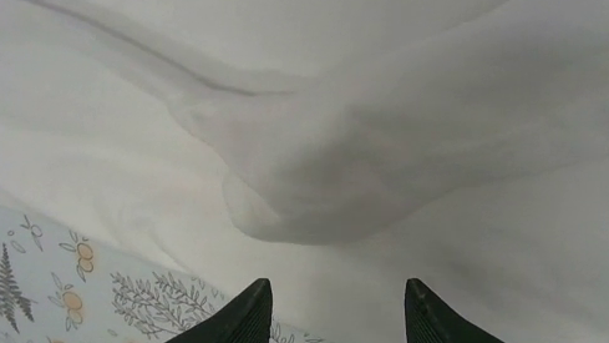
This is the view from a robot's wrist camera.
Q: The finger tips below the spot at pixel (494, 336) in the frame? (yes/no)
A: no
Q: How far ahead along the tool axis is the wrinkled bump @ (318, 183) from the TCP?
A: 2.0 in
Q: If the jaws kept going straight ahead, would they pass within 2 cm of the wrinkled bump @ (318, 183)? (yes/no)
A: yes
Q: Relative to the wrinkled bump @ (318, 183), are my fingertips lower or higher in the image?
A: lower
